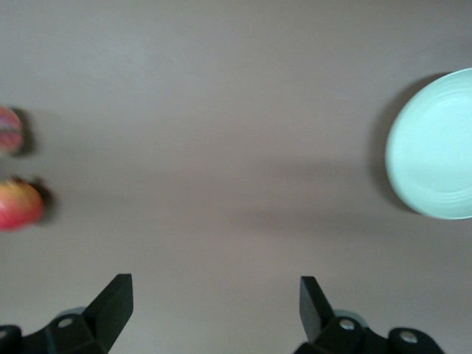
The side-to-side move that centers the gripper on the red fruit seen at (x=22, y=206) is 31.8 centimeters to the left.
To be in line with the pale green plate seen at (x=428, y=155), the fingertips should slide 31.5 centimeters to the right.
Measured from the camera, the pale green plate is 44.6 centimeters away.
Going by the hand-eye camera, the hand must shift toward the pale green plate up.
